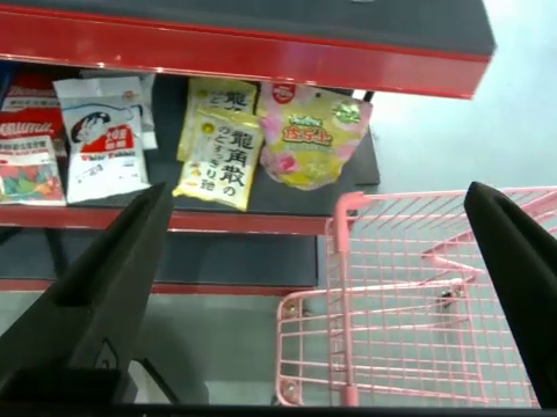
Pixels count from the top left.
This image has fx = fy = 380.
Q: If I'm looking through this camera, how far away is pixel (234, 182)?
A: Roughly 68.0 cm from the viewpoint.
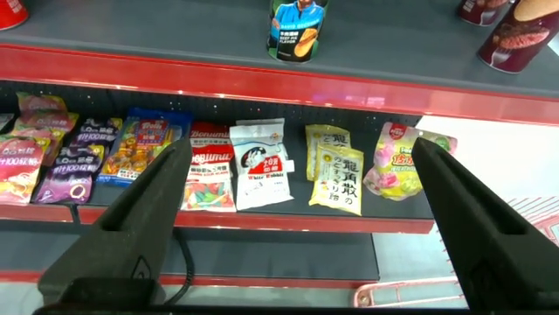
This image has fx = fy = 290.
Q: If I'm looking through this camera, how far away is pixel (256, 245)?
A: Roughly 102.9 cm from the viewpoint.
